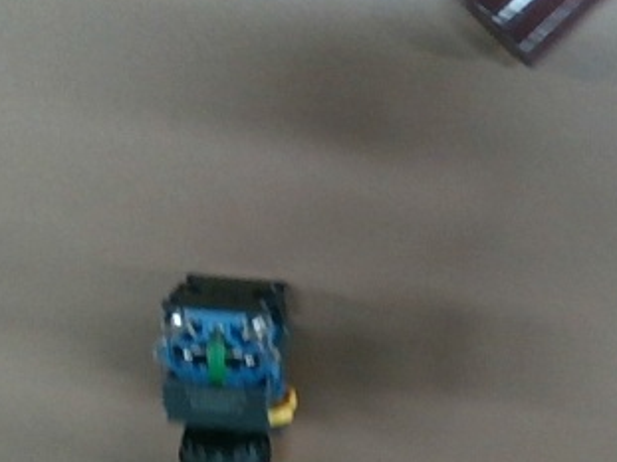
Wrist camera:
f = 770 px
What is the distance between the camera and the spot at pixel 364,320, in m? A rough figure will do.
roughly 0.25 meters
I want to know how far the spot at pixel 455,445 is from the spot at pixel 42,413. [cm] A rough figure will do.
roughly 14 centimeters
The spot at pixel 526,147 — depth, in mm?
roughly 223 millimeters
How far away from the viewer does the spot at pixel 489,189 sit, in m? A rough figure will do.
roughly 0.23 meters
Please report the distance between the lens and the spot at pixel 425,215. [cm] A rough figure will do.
roughly 23 centimeters
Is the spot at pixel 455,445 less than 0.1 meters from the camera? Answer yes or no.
no
